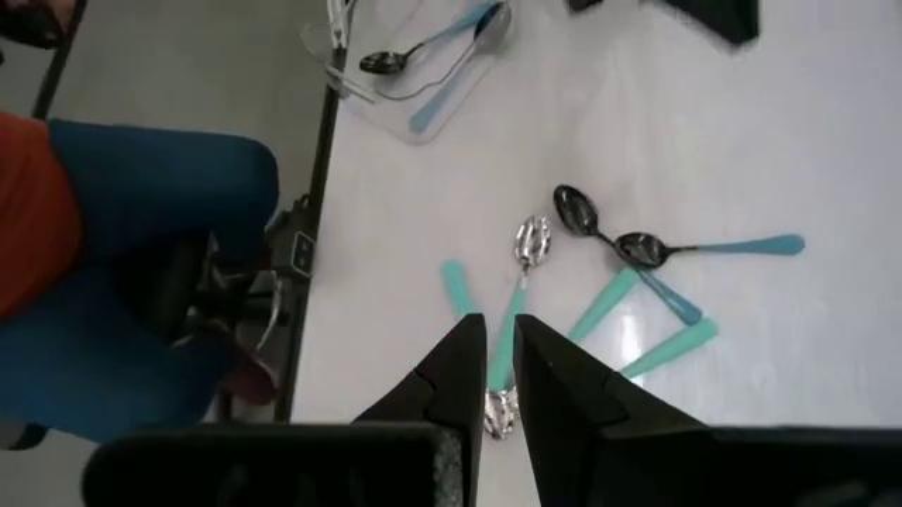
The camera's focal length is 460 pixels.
Along the approach direction, how far is the blue handle at pixel (x=681, y=307) past the fingertips (cm)? A rough figure will do.
33
Relative to where the hand is now, is the blue handle at pixel (x=681, y=307) left or right?
right
